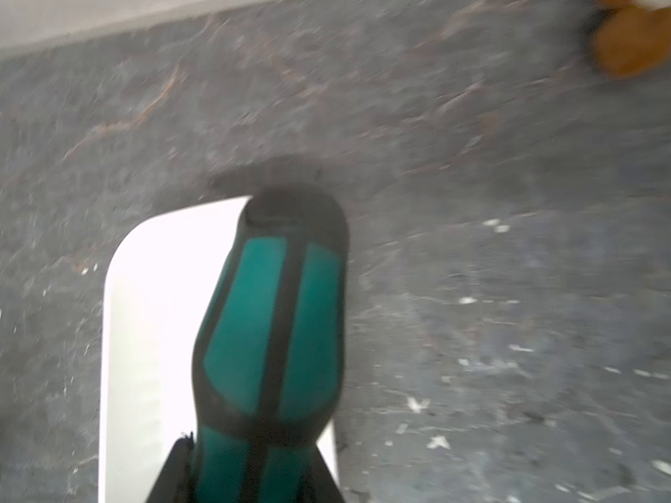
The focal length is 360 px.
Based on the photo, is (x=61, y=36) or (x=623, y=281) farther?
(x=61, y=36)

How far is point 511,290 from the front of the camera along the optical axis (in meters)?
0.278

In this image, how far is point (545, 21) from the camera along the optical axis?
0.313 m

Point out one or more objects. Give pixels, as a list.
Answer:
- screwdriver (274, 328)

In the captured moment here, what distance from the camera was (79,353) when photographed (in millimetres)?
320

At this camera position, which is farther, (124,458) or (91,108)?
(91,108)

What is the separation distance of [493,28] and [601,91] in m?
0.087

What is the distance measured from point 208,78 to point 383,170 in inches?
7.97

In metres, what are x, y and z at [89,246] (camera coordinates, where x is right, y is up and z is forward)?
(-0.259, 0.005, 0.340)

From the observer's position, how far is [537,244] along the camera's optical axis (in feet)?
0.924

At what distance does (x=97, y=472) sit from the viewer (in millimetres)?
296

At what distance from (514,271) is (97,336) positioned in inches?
14.16

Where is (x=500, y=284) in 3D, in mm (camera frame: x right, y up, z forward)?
(108, -21, 280)

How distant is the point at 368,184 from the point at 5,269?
0.414 meters

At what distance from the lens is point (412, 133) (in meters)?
0.312

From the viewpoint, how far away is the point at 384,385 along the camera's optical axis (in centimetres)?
27.6

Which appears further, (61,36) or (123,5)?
(61,36)

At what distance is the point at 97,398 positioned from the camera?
308mm
